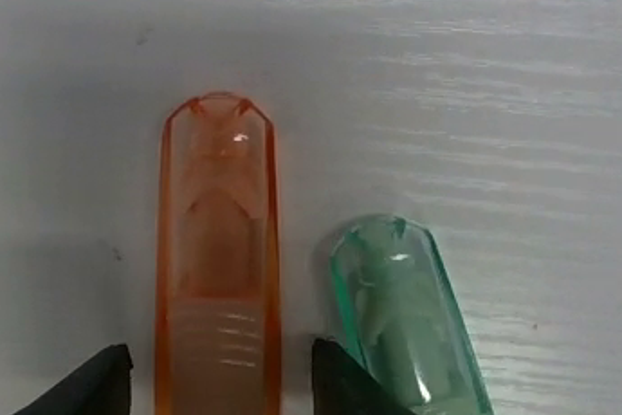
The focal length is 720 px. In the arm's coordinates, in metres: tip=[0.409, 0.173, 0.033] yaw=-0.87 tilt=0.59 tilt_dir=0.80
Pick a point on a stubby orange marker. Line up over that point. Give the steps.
Stubby orange marker: pixel (219, 296)
Where the gripper would land: (220, 359)
Error right in the picture ≈ 0.001 m
Error up in the picture ≈ 0.017 m
Picture right, in the arm's axes = (cos(yaw), sin(yaw)) = (cos(-0.87), sin(-0.87)) = (0.645, -0.764)
Picture up, in the arm's axes = (-sin(yaw), cos(yaw)) = (0.764, 0.645)
Move = error right × picture right + error up × picture up = 0.001 × (0.645, -0.764) + 0.017 × (0.764, 0.645) = (0.014, 0.010) m
New position = tip + move = (0.409, 0.173) + (0.014, 0.010) = (0.423, 0.183) m
Length of the move = √(0.014² + 0.010²) = 0.017 m
Lined up before moving (within 0.02 m)? 0.017 < 0.02, so yes
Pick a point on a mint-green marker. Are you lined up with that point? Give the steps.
Mint-green marker: pixel (404, 325)
Where the gripper would land: (220, 359)
Error right in the picture ≈ 0.037 m
Error up in the picture ≈ 0.010 m
Picture right, in the arm's axes = (cos(yaw), sin(yaw)) = (cos(-0.87), sin(-0.87)) = (0.645, -0.764)
Picture up, in the arm's axes = (-sin(yaw), cos(yaw)) = (0.764, 0.645)
Move = error right × picture right + error up × picture up = 0.037 × (0.645, -0.764) + 0.010 × (0.764, 0.645) = (0.032, -0.022) m
New position = tip + move = (0.409, 0.173) + (0.032, -0.022) = (0.441, 0.151) m
Length of the move = √(0.032² + (-0.022)²) = 0.039 m
Lined up (within 0.02 m)? 0.039 ≥ 0.02, so no
